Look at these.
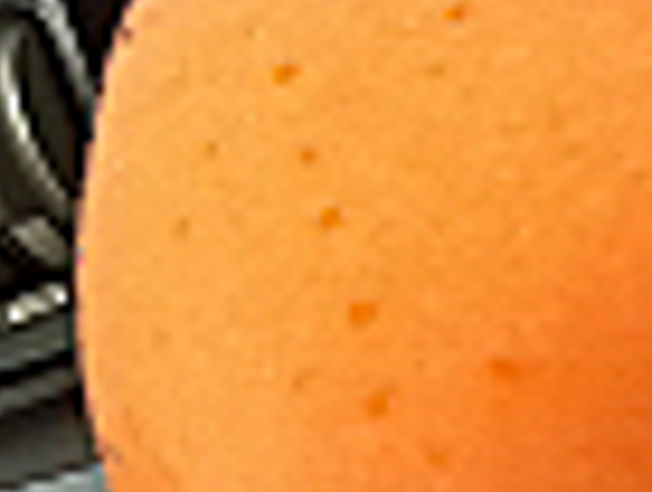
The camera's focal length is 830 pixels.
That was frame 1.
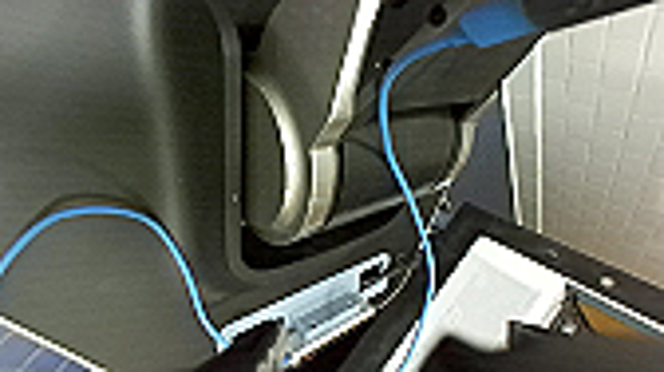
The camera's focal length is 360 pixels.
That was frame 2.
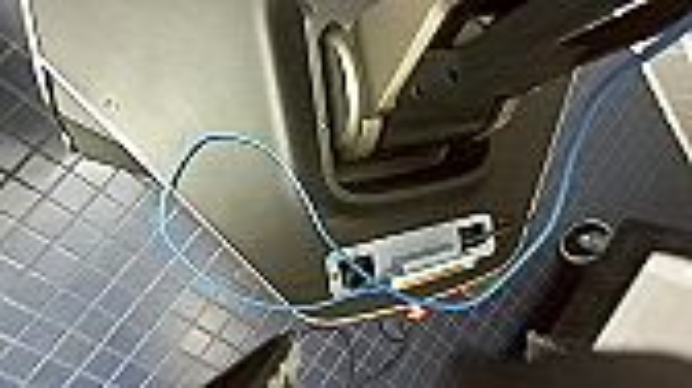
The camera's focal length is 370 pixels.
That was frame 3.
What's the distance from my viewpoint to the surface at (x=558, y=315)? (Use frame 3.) 105.0 cm
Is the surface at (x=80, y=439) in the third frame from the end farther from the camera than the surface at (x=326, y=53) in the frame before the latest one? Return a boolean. true
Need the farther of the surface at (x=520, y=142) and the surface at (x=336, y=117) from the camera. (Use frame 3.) the surface at (x=520, y=142)
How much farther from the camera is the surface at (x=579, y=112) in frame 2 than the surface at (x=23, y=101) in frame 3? 52.2 cm
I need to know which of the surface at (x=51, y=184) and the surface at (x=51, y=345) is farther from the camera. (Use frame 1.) the surface at (x=51, y=345)
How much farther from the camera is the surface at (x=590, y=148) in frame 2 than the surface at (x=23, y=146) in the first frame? 82.2 cm
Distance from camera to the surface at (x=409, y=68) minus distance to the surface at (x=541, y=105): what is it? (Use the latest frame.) -21.3 cm
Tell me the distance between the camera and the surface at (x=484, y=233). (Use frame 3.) 45.8 cm
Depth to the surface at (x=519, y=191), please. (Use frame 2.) 166.9 cm
